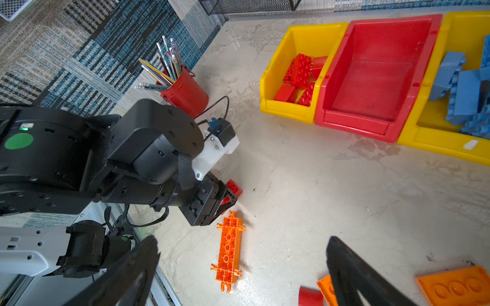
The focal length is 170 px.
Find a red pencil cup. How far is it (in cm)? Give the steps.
Pixel: (186, 94)
Edge pixels: (175, 82), (204, 109)
Apparent size = sqrt((204 - 175)^2 + (109 - 82)^2) = 40 px
Actual size: about 10.8 cm
Distance = focal length * actual size / apparent size = 170 * 10.8 / 40 = 45.9 cm
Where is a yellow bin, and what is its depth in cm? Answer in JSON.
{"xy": [315, 40], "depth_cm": 36.8}
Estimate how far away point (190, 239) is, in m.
0.372
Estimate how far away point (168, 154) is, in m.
0.160
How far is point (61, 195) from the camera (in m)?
0.139
